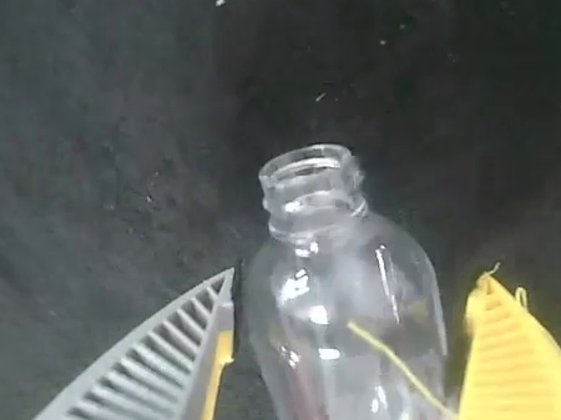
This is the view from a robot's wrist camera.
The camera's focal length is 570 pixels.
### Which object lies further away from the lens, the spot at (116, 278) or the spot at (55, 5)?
The spot at (116, 278)

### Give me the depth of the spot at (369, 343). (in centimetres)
Approximately 10.6 cm

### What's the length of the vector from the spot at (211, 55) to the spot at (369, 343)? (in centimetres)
Approximately 6.8 cm

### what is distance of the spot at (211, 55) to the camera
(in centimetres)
Approximately 12.3 cm

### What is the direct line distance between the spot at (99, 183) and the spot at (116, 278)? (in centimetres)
Approximately 2.6 cm

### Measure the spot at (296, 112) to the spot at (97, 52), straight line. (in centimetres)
Approximately 4.5 cm

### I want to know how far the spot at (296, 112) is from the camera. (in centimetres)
Approximately 12.7 cm

